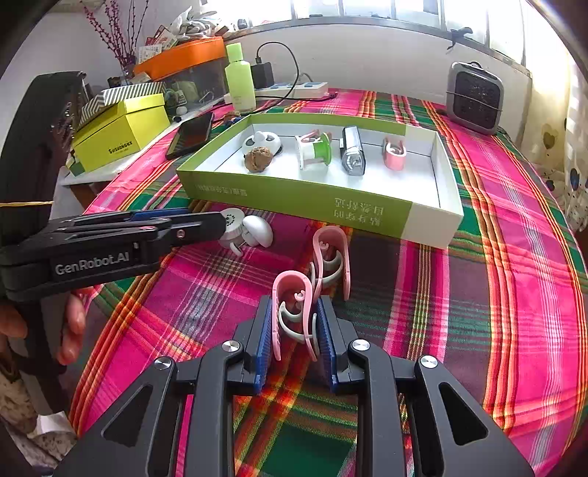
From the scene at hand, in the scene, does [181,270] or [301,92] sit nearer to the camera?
[181,270]

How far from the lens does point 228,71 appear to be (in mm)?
322

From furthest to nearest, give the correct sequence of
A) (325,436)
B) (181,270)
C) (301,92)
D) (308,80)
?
(308,80) > (301,92) > (181,270) > (325,436)

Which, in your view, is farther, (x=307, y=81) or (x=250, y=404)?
(x=307, y=81)

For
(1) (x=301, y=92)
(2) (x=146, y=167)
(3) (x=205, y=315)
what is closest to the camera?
(3) (x=205, y=315)

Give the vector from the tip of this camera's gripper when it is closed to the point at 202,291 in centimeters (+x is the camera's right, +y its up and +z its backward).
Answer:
(-6.3, 0.6, -1.6)

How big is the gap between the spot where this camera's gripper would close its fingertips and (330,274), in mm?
31

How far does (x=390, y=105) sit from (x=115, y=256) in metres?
0.480

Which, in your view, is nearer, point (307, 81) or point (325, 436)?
point (325, 436)

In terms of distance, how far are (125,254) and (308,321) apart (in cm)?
9.1

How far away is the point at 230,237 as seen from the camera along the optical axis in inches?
6.10

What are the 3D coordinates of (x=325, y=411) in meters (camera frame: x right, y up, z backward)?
(0.017, -0.082, -0.090)

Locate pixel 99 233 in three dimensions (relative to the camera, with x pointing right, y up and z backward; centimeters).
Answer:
(-8.0, 0.6, -6.9)

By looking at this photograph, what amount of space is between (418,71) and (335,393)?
690mm

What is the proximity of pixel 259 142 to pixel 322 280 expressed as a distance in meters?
0.180

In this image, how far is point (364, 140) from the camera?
0.775ft

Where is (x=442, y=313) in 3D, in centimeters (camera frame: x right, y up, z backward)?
(9.2, -4.1, -11.2)

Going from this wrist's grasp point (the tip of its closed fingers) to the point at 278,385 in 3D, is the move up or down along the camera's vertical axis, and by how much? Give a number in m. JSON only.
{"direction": "down", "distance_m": 0.036}

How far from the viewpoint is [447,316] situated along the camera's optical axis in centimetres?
11.0

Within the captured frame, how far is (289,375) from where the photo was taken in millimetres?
105

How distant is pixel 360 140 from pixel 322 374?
20.0 cm

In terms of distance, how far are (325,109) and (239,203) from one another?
26.8 cm

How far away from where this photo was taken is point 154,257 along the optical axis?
0.276 ft

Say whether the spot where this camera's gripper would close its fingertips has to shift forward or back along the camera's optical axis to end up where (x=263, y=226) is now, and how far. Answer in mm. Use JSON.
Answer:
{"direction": "forward", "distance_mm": 20}

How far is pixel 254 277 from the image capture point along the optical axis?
0.148 metres

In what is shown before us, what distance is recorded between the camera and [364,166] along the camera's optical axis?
19.2cm

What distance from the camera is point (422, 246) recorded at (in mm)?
144
